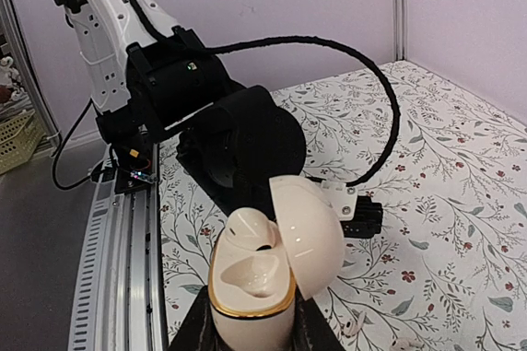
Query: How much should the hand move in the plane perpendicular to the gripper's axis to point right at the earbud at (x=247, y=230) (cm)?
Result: left: 0.2 centimeters, up: 2.6 centimeters
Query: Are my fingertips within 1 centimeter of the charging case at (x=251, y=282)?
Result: nope
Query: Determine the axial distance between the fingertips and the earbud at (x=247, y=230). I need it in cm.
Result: 0.5 centimeters
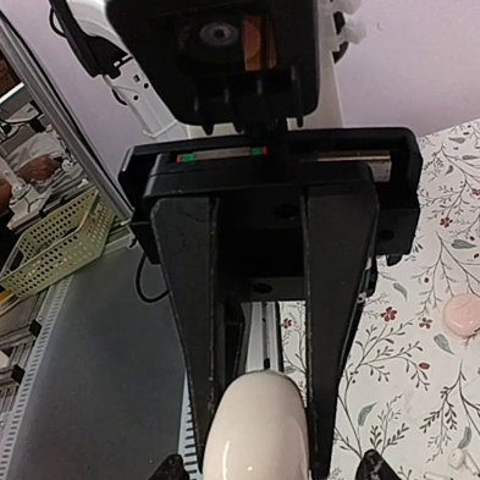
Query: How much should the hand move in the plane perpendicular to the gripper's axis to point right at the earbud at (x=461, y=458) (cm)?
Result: right: 17.4 centimeters, down: 20.8 centimeters
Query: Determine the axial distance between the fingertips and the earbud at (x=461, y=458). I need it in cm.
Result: 14.5 centimeters
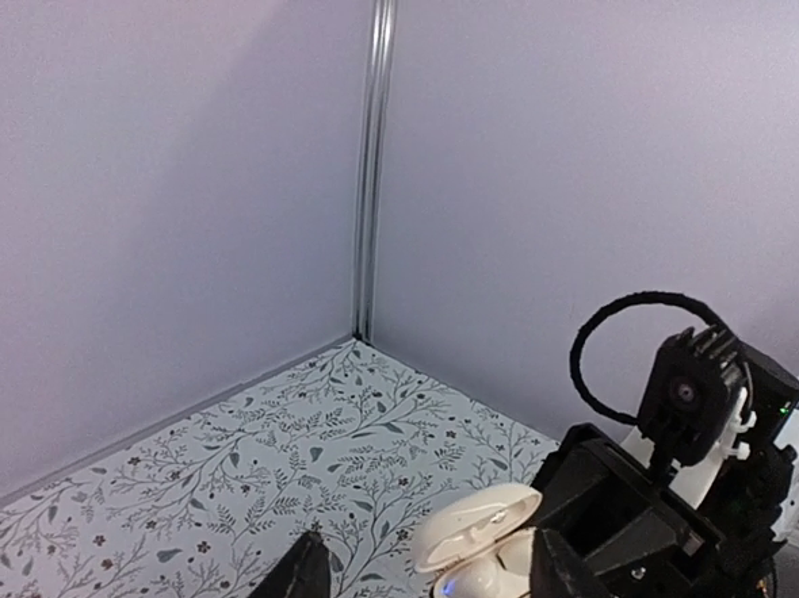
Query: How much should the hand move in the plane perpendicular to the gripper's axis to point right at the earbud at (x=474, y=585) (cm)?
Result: right: 1.4 centimeters, down: 4.2 centimeters
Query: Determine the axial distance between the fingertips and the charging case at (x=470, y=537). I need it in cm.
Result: 3.2 centimeters
